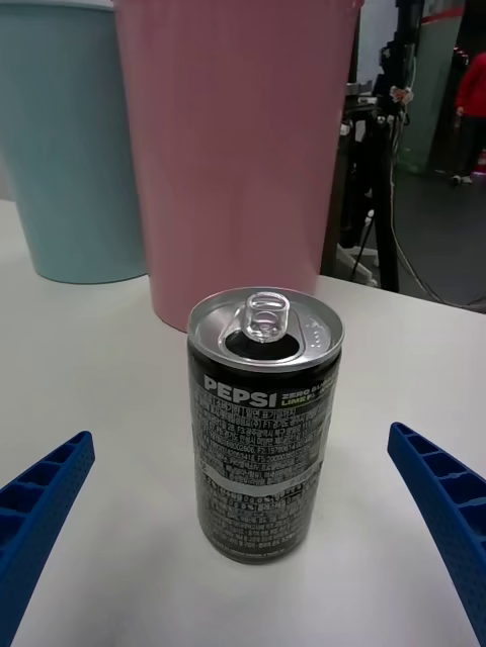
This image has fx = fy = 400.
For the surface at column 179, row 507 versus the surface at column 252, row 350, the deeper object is the surface at column 179, row 507.
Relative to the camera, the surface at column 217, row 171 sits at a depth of 9.5 inches.
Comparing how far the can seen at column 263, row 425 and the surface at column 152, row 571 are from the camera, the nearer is the can seen at column 263, row 425.
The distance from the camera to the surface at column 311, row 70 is 8.7 inches.
